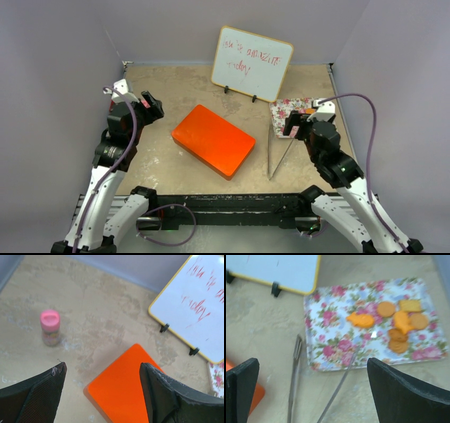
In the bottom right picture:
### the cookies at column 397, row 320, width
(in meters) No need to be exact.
0.04 m

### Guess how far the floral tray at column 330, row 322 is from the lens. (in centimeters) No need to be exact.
44 cm

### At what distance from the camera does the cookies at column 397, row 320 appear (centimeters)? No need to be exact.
41 cm

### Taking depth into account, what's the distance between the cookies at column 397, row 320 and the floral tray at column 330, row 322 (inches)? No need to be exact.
6 in

